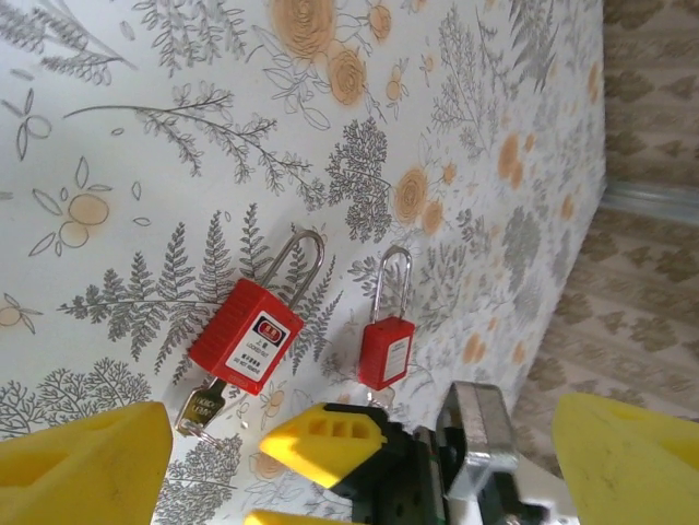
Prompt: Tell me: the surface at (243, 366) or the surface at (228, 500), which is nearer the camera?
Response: the surface at (243, 366)

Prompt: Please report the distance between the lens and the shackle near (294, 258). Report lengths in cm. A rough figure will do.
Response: 24 centimeters

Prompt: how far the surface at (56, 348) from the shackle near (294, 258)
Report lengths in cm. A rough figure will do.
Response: 12 centimeters

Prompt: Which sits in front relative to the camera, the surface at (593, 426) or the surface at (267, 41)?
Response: the surface at (593, 426)

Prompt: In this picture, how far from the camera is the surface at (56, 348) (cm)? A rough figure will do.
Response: 16 centimeters

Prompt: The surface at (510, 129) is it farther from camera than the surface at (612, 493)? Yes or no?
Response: yes

